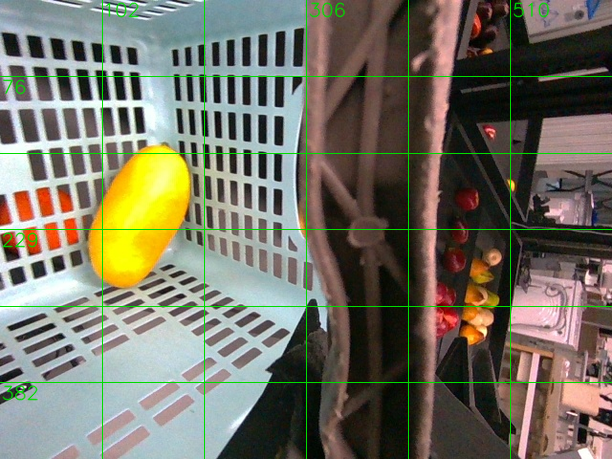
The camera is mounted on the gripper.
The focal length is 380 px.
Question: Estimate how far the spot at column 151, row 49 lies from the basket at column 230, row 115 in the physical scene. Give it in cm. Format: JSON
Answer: {"estimate_cm": 9.2}

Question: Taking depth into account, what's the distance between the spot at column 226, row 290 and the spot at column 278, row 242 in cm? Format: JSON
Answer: {"estimate_cm": 6.2}

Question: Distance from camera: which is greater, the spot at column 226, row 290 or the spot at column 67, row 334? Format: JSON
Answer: {"estimate": "spot at column 226, row 290"}

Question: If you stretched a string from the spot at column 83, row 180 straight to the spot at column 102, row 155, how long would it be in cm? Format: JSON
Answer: {"estimate_cm": 2.5}

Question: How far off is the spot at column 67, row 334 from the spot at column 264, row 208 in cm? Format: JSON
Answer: {"estimate_cm": 17.1}

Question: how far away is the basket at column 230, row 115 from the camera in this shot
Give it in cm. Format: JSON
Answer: {"estimate_cm": 30.0}

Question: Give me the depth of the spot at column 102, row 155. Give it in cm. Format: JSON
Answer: {"estimate_cm": 30.5}

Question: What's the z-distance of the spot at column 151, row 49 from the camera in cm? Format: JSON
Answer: {"estimate_cm": 31.3}

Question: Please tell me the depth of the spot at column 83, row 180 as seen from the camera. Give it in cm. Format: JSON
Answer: {"estimate_cm": 30.0}

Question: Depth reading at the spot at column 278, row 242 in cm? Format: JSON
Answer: {"estimate_cm": 31.6}

